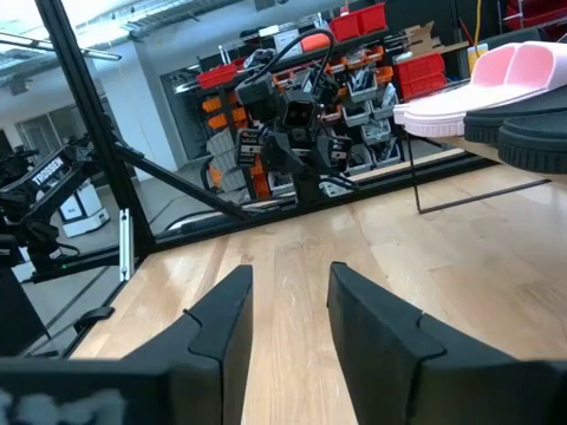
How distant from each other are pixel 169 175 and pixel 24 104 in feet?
16.081

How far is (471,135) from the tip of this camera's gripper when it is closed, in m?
0.284

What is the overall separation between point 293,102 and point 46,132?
16.434 ft

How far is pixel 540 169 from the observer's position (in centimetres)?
23.4

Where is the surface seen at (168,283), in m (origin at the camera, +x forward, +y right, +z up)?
(0.616, -0.191, -0.118)

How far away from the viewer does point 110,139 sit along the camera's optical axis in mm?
702

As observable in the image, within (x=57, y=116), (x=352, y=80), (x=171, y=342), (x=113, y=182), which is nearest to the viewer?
(x=171, y=342)

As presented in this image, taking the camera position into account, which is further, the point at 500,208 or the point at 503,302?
the point at 500,208

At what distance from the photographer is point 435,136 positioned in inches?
16.03

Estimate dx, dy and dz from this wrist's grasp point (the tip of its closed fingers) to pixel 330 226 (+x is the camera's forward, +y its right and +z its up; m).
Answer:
(0.557, 0.077, -0.004)

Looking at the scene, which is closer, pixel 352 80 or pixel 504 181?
pixel 504 181

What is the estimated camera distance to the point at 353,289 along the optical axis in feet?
0.285

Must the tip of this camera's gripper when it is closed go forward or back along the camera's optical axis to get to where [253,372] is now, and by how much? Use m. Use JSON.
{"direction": "forward", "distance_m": 0.258}

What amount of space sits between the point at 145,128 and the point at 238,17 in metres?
1.886

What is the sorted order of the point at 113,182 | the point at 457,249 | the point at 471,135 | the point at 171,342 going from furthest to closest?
the point at 113,182, the point at 457,249, the point at 471,135, the point at 171,342

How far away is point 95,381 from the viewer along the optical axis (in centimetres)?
3.3

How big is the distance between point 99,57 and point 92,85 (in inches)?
195.50

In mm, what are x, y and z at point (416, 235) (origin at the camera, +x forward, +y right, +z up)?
(550, 184, -32)

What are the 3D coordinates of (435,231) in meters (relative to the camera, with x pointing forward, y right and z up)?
(0.546, 0.208, -0.027)

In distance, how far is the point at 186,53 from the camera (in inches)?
193.29

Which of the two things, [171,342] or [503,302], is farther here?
[503,302]

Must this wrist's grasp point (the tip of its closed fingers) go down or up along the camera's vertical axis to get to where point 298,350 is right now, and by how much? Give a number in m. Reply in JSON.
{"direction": "down", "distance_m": 0.119}

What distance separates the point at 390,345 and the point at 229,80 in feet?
8.705

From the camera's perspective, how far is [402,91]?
237.1cm

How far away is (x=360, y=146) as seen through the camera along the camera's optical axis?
2356mm

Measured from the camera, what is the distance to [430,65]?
2377 millimetres

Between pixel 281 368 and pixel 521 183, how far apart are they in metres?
0.491
